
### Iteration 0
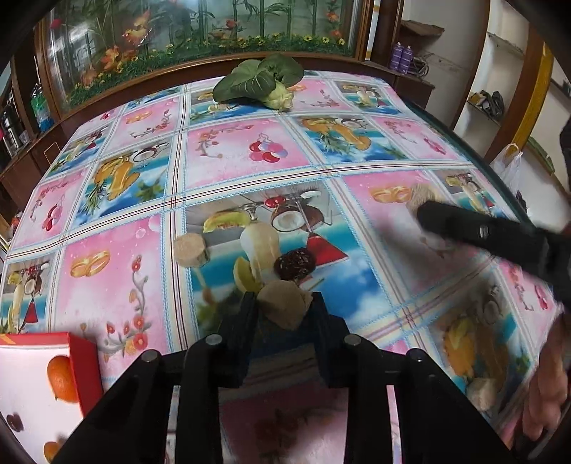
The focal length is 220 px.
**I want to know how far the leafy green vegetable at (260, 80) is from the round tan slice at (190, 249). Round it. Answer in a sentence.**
The distance of the leafy green vegetable at (260, 80) from the round tan slice at (190, 249) is about 10 inches.

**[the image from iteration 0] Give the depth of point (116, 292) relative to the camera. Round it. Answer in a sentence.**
The range from the camera to point (116, 292) is 5 inches.


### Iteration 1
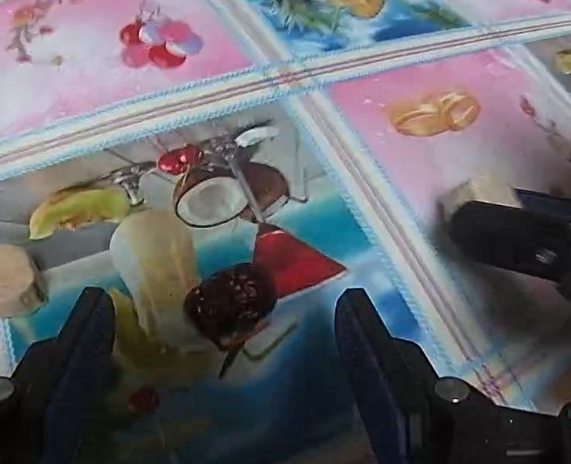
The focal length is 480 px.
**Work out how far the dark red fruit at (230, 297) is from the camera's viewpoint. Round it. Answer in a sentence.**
Seen from the camera, the dark red fruit at (230, 297) lies at a depth of 5 inches.

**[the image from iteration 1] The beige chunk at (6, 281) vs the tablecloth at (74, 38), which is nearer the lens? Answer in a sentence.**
Of the beige chunk at (6, 281) and the tablecloth at (74, 38), the one in front from the camera's view is the beige chunk.

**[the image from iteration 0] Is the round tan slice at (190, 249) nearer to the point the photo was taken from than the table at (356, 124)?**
yes

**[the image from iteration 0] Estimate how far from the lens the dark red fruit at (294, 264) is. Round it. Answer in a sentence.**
The distance between the camera and the dark red fruit at (294, 264) comes out to 5 inches.

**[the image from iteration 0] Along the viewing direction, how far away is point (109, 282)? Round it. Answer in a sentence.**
The distance between the camera and point (109, 282) comes out to 5 inches.

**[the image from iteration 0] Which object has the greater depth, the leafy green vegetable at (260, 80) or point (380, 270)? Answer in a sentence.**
From the camera's viewpoint, the farther of the leafy green vegetable at (260, 80) and point (380, 270) is the leafy green vegetable at (260, 80).

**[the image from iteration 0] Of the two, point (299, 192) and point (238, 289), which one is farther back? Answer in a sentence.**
Between point (299, 192) and point (238, 289), the greater distance from the camera belongs to point (299, 192).

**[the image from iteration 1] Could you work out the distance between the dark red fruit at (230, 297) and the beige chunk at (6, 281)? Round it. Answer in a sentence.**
The 3D distance between the dark red fruit at (230, 297) and the beige chunk at (6, 281) comes to 3 inches.

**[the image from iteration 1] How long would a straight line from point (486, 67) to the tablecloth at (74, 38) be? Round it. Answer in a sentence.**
Measured point to point, point (486, 67) and the tablecloth at (74, 38) are 9 inches apart.

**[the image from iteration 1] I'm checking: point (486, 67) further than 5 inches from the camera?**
yes

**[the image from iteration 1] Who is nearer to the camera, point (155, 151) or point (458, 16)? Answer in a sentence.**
Of point (155, 151) and point (458, 16), the lower depth value goes to point (155, 151).

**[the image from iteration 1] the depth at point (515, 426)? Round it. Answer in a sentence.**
The picture puts point (515, 426) at a depth of 3 inches.

